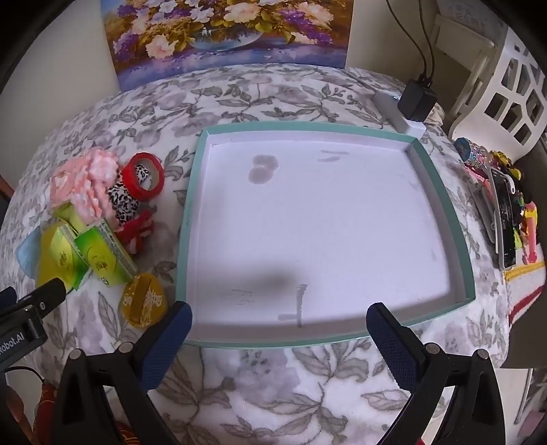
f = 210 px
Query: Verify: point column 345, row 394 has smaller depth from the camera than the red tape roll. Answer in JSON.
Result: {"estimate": true}
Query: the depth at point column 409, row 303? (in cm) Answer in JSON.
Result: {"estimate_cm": 17.1}
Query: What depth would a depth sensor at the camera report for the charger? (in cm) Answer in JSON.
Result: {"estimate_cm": 20.7}
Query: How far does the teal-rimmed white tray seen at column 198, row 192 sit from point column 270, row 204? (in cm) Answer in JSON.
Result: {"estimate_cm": 7.7}
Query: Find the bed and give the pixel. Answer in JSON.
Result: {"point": null}
